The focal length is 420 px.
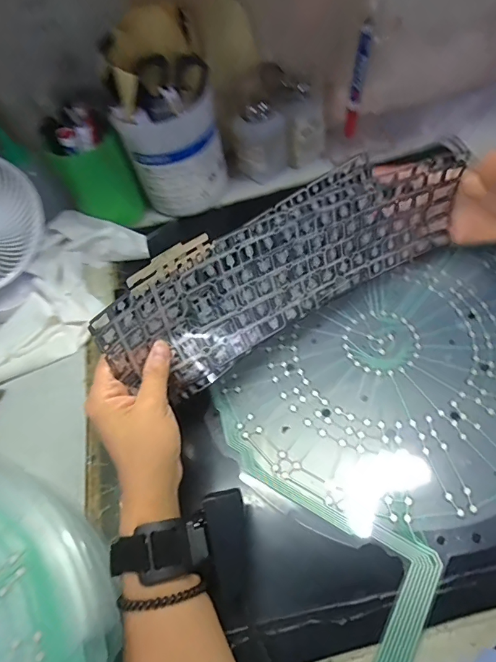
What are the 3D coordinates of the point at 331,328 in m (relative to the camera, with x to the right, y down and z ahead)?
(0.087, -0.003, 0.436)

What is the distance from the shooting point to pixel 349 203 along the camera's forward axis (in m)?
0.375

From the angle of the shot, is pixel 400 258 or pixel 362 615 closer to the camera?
pixel 362 615

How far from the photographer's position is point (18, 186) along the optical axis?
0.418 meters

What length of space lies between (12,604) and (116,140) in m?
0.457

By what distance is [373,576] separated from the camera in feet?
1.031

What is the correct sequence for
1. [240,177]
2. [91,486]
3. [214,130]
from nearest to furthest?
1. [91,486]
2. [214,130]
3. [240,177]

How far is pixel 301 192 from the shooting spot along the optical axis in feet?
1.192

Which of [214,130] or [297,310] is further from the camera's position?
[214,130]

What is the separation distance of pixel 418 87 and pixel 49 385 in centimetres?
70.4

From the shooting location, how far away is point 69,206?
541 millimetres

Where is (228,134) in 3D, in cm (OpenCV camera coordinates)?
(-2.6, -25.8, 55.1)

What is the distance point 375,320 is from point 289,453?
0.165 metres

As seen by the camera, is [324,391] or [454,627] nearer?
[454,627]

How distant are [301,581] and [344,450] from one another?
0.108m

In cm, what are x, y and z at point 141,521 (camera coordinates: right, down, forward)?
(-7.2, 12.9, 28.4)

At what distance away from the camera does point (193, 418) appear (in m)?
0.397

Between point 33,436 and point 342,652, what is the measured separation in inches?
12.96

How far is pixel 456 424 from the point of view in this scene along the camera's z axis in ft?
1.201

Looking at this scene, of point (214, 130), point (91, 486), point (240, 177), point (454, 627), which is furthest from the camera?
point (240, 177)

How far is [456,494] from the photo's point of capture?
33.5 cm

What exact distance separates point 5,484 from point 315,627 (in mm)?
253

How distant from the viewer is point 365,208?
15.05 inches
